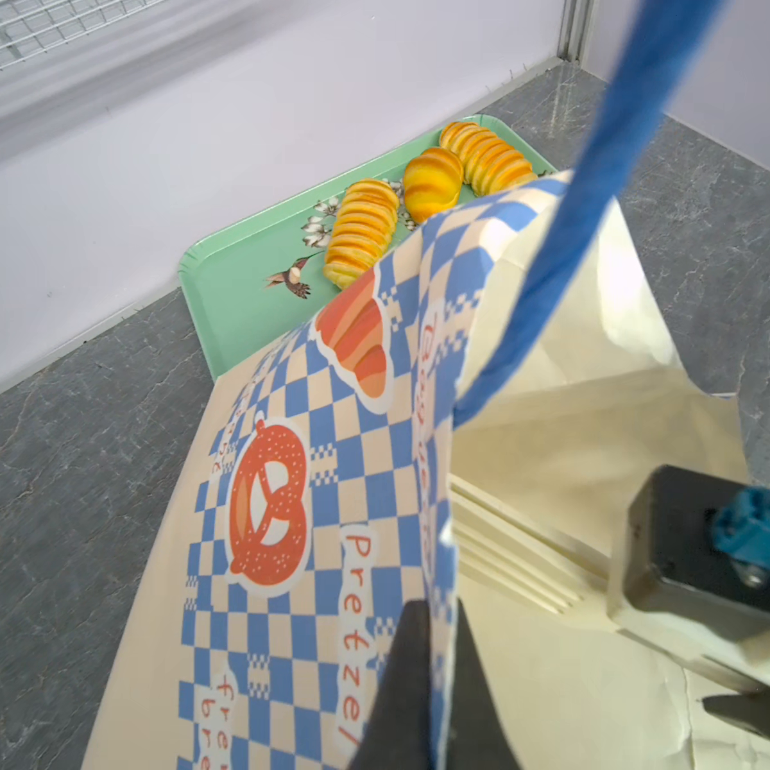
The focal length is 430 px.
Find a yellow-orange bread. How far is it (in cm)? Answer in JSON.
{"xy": [495, 164], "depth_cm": 49.9}
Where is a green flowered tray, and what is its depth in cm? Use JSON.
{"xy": [247, 306], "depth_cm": 48.5}
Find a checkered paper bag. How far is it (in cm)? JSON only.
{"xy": [307, 520], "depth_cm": 14.2}
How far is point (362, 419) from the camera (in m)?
0.133
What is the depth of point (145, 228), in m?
0.484
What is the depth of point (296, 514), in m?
0.147
